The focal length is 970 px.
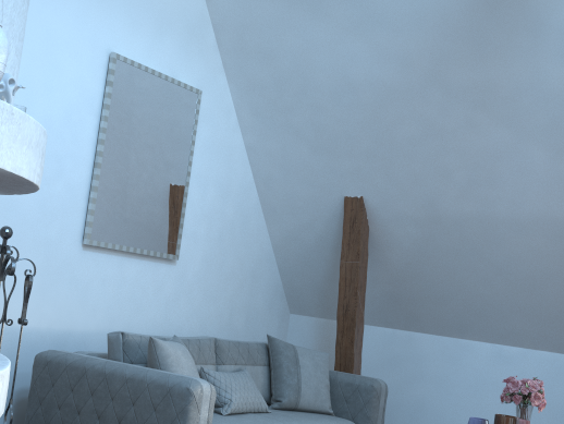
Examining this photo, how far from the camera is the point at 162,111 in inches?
249

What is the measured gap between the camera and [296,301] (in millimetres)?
7949

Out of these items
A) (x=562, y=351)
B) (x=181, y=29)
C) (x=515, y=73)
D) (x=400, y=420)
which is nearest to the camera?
(x=515, y=73)

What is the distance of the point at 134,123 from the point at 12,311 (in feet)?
4.82

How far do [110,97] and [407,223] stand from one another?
7.76 feet

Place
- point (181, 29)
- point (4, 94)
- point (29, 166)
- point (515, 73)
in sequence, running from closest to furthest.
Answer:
point (4, 94), point (29, 166), point (515, 73), point (181, 29)

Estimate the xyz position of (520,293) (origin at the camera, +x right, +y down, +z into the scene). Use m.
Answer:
(1.66, 0.57, 6.84)

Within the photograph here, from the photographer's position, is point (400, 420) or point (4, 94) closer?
point (4, 94)

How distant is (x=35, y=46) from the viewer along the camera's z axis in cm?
534

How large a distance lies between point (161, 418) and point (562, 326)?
332 centimetres

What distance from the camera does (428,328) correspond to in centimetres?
743

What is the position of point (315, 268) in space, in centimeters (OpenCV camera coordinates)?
(26, 45, 764)

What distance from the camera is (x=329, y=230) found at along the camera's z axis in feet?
24.1

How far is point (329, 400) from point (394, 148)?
1.76m

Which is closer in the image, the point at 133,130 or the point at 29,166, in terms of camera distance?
the point at 29,166

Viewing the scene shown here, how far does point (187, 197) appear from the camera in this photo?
22.0 feet

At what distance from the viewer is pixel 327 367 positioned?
6615mm

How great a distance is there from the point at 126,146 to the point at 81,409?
1806 mm

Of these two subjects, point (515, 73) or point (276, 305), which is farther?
point (276, 305)

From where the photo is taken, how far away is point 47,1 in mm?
5395

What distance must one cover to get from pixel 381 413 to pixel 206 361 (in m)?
1.45

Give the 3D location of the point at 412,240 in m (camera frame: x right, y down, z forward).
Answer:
(0.93, 0.21, 7.03)

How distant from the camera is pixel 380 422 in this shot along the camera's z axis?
6603 millimetres
